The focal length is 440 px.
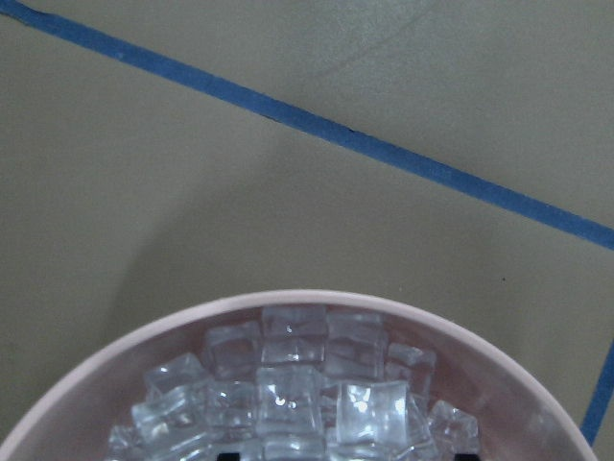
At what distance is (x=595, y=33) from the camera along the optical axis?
22.3cm

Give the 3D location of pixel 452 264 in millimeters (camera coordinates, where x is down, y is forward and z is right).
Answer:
(18, 223, 73)

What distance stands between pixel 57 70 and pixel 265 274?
0.141 metres

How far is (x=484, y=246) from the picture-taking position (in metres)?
0.224

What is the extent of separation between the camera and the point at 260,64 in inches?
8.55

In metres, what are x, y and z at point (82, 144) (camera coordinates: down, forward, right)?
(-0.041, 0.215, -0.109)

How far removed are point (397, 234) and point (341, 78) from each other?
8.2cm

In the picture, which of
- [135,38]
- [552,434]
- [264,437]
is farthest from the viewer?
[135,38]

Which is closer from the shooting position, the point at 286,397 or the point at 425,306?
the point at 286,397

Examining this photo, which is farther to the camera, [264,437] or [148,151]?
[148,151]

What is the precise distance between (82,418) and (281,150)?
0.139 m

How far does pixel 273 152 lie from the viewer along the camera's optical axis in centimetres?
21.8

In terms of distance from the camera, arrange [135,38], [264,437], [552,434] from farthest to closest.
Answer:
[135,38] > [264,437] > [552,434]

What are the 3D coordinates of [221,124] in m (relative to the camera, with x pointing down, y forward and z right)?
(-0.051, 0.217, -0.043)

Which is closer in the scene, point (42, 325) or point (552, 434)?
point (552, 434)

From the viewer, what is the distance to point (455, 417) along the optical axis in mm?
183

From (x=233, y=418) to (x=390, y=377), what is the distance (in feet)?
0.206

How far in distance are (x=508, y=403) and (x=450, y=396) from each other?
0.037m

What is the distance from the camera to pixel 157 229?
0.217 metres

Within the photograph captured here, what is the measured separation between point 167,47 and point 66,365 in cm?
16.3

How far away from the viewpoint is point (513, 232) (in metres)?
0.224

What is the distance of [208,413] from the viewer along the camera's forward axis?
17.0cm

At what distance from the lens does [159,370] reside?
17.6cm
